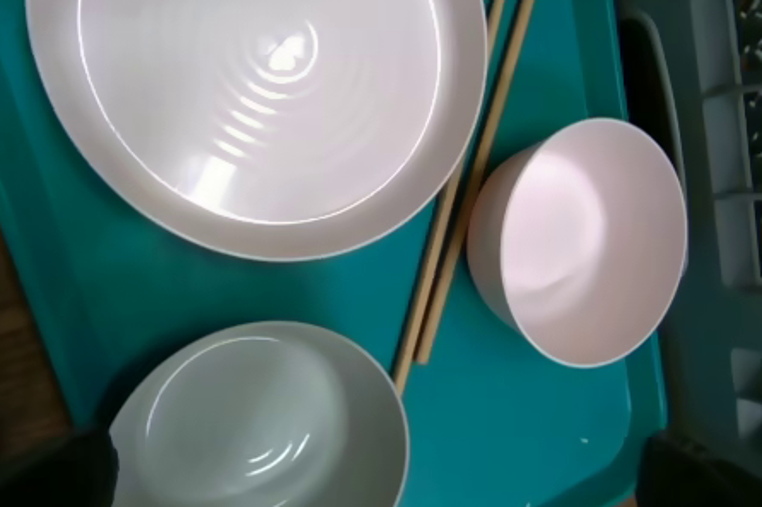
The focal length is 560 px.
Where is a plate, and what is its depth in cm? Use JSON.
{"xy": [258, 84], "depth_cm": 24.0}
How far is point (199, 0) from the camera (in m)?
0.23
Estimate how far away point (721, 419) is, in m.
0.33
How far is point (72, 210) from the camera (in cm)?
22.0
